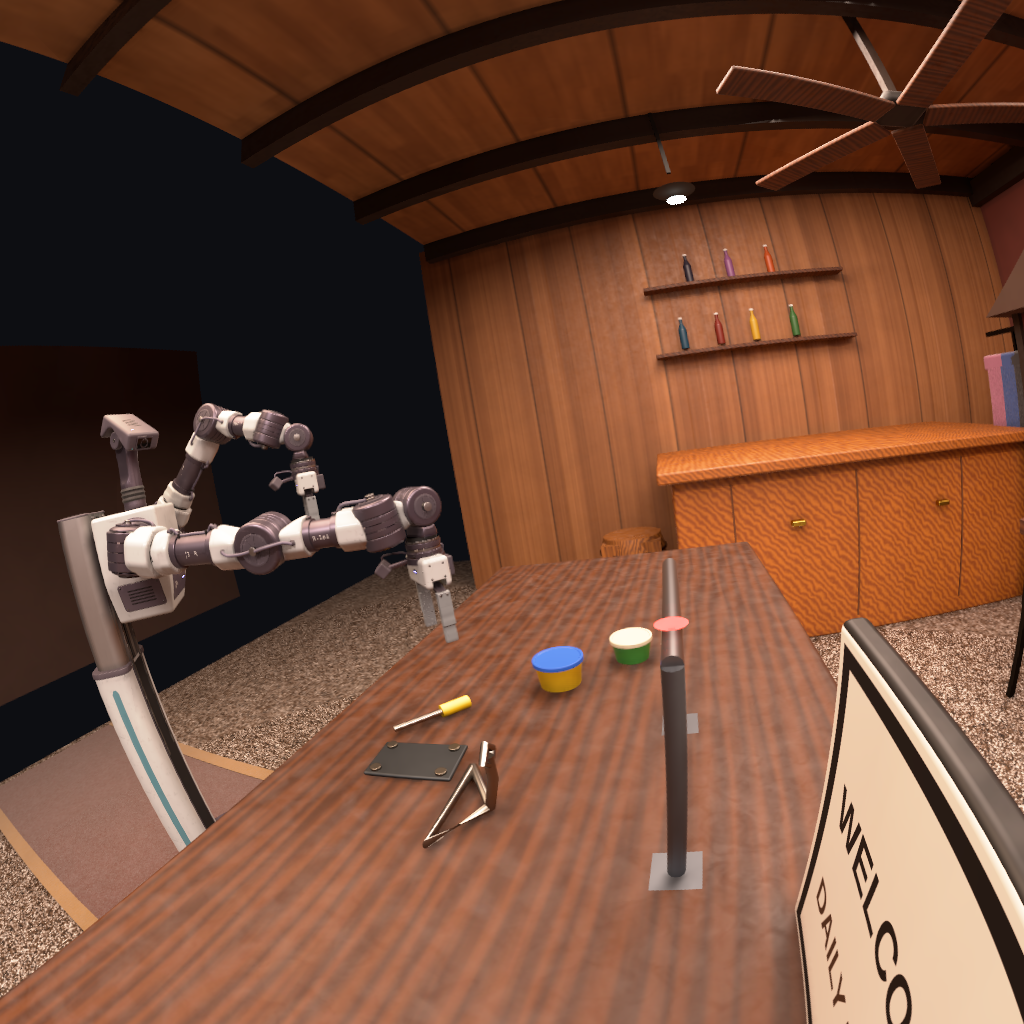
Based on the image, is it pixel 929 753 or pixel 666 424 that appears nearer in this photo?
pixel 929 753

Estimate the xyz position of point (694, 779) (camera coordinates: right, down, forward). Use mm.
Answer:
(256, 376, 606)

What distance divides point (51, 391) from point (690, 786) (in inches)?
230.67

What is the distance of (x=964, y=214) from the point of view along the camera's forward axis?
264.6 centimetres

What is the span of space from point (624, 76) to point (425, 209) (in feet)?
6.272

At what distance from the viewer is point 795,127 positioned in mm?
2155

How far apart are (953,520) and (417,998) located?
10.033 ft

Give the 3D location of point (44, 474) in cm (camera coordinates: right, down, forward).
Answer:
(-453.6, -36.4, 337.7)

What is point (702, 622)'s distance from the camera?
1138 mm

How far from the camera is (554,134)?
2.541m

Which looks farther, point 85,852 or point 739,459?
point 739,459

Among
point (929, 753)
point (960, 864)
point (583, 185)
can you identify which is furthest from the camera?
point (583, 185)

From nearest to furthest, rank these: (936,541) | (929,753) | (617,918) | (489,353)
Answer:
(929,753) → (617,918) → (936,541) → (489,353)

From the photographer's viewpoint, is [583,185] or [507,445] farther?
[507,445]

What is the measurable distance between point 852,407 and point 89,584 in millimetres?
4650

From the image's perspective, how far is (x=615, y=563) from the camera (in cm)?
180.8

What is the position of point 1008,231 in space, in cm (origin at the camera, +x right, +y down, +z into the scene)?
(428.3, -242.0, 229.9)

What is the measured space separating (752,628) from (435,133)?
3.017m

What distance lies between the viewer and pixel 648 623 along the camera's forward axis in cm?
120.5

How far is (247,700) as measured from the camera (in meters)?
2.763

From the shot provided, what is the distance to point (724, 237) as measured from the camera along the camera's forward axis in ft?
11.307

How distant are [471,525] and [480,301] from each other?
200.6cm

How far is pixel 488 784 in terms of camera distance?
0.608 m
